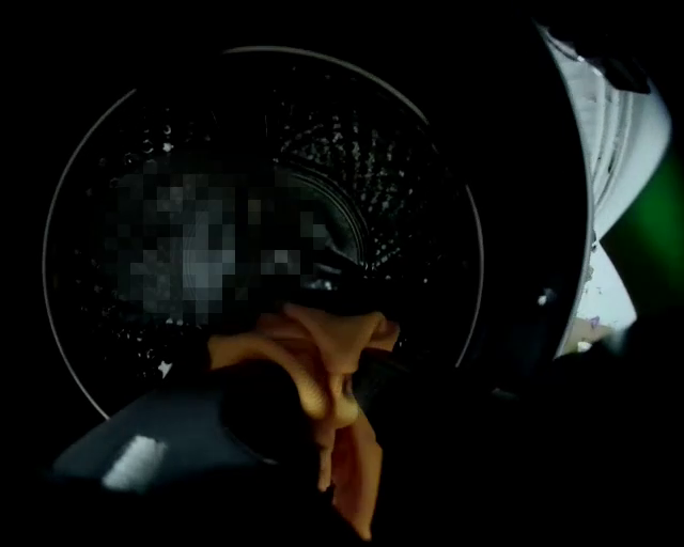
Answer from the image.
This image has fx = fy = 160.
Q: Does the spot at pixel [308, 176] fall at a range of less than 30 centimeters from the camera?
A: no
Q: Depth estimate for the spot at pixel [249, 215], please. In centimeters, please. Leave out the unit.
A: 32.1
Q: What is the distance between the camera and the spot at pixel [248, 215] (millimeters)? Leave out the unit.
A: 320
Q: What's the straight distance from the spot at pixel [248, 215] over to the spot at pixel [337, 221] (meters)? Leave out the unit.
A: 0.225
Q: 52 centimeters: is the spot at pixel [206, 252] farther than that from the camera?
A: no
